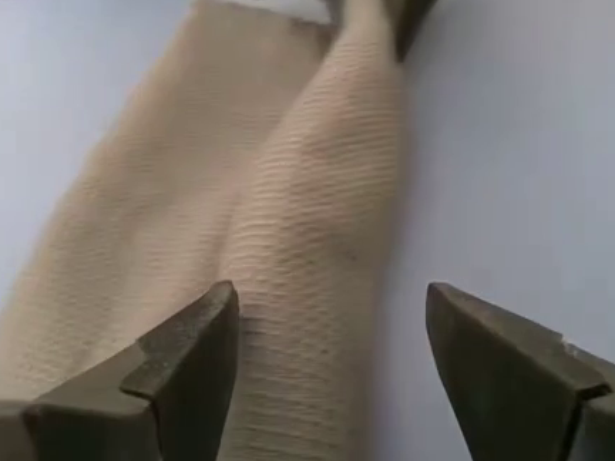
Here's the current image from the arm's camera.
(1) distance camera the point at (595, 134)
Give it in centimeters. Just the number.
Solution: 19.3
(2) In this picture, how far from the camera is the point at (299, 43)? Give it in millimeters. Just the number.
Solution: 264
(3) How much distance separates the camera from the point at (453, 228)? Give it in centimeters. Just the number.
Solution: 17.8
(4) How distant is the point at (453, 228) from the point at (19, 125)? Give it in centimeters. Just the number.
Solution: 29.7
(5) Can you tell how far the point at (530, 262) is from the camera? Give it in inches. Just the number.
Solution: 6.4
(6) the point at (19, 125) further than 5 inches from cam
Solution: yes
